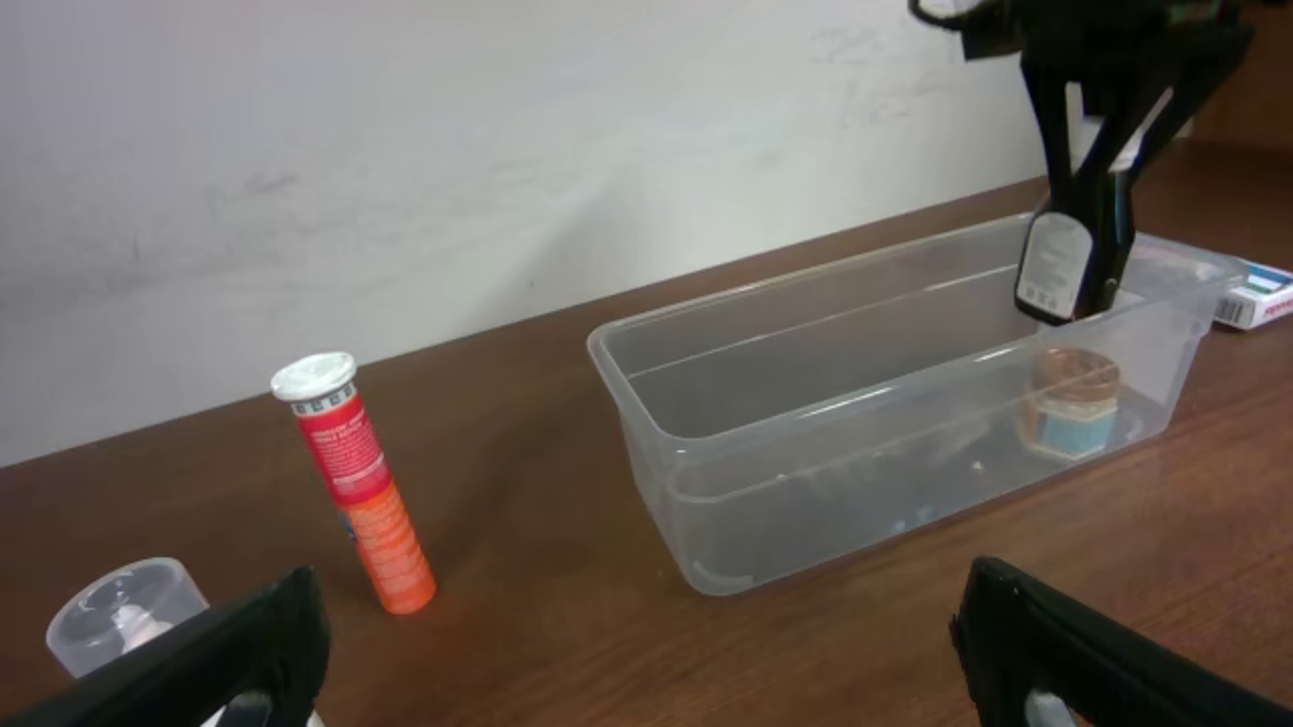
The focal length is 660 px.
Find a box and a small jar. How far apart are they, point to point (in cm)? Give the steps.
Box: pixel (819, 414), depth: about 27.2 cm
Small jar: pixel (1071, 402), depth: about 33.3 cm
Gap across the image: about 14.6 cm
Depth gap = 33.3 - 27.2 = 6.1 cm
Total distance = sqrt(gap across the image^2 + depth gap^2) = sqrt(14.6^2 + 6.1^2) = 15.8 cm
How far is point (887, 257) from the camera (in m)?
0.399
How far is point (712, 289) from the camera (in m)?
0.666
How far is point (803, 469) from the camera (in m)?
0.287
